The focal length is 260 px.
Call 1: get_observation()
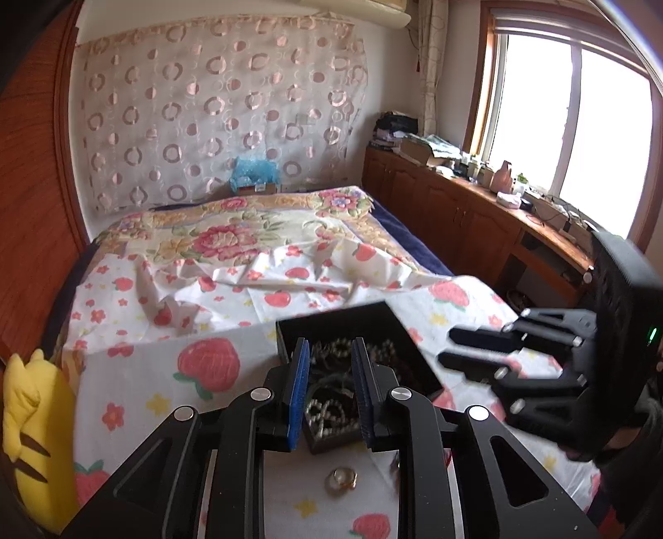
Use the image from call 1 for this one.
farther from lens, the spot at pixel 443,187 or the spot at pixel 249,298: the spot at pixel 443,187
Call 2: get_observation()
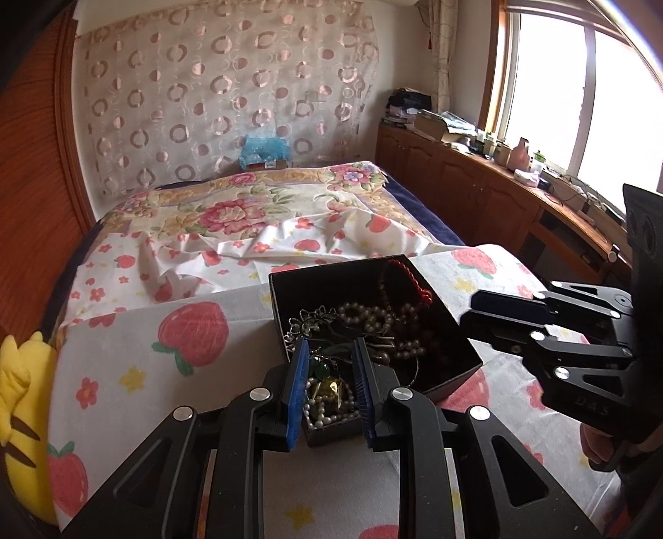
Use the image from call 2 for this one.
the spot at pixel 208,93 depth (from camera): 4.1 ft
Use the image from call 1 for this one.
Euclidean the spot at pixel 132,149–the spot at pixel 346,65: 5.7 ft
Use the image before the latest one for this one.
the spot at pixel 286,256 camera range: 3.0 ft
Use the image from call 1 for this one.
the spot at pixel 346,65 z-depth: 4.8 ft
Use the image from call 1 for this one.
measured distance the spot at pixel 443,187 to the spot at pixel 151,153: 6.7 ft
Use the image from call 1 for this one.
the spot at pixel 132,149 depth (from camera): 4.0 ft
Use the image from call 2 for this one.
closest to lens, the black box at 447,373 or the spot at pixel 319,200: the black box at 447,373
